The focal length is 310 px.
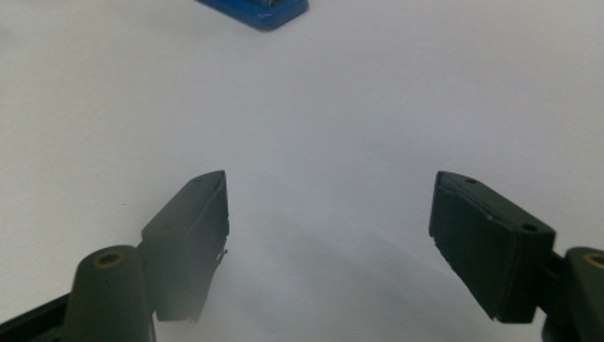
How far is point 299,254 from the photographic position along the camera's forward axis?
0.421 ft

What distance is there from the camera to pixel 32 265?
5.13 inches

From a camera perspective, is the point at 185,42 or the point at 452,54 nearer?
the point at 452,54

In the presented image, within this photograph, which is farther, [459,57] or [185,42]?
[185,42]

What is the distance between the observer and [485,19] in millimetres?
222

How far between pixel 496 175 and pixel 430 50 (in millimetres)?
100

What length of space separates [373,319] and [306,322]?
25mm

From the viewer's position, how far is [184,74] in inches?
7.84

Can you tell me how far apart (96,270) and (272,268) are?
7.4 centimetres

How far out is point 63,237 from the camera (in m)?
0.137

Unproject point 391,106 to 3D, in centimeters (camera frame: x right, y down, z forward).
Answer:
(5.1, -3.7, 17.5)

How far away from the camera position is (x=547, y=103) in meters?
0.172

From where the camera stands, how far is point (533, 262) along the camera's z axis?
0.210ft

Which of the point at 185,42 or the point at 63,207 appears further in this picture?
the point at 185,42

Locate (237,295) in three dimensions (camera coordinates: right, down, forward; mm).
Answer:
(-25, 49, 120)

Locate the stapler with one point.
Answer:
[264,12]

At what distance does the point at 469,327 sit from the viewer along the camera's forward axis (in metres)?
0.110
